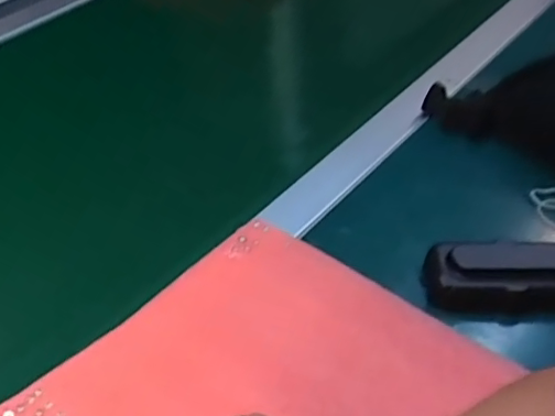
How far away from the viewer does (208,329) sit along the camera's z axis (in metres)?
0.437

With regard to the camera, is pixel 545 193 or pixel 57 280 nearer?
pixel 545 193

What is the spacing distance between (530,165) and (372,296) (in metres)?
0.204

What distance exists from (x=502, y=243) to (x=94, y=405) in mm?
288

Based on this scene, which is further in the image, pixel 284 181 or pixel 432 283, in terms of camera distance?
pixel 284 181

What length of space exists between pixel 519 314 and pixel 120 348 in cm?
26.1

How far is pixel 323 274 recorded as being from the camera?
470 millimetres

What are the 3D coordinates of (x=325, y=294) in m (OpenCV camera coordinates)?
(0.032, 0.057, 0.459)

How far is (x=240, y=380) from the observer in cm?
41.8

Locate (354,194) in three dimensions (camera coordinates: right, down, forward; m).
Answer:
(0.059, -0.011, 0.535)

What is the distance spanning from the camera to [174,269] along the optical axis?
1.749m

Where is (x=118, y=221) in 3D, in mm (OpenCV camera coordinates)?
(-356, 31, 1538)

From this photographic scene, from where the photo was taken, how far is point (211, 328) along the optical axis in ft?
1.438

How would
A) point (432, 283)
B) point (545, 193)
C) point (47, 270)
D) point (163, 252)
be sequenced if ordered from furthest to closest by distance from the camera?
point (163, 252)
point (47, 270)
point (545, 193)
point (432, 283)

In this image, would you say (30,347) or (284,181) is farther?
(284,181)

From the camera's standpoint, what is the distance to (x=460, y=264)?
18.12 inches

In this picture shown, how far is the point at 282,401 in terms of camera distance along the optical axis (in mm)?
408

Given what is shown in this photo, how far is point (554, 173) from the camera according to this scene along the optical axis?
552 mm

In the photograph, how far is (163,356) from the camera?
42.4 centimetres

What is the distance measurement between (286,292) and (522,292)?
15.4 centimetres

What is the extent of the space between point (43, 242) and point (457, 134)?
3.464ft

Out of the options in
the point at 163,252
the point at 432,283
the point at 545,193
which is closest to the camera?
the point at 432,283

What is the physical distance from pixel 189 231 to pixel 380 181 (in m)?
1.258
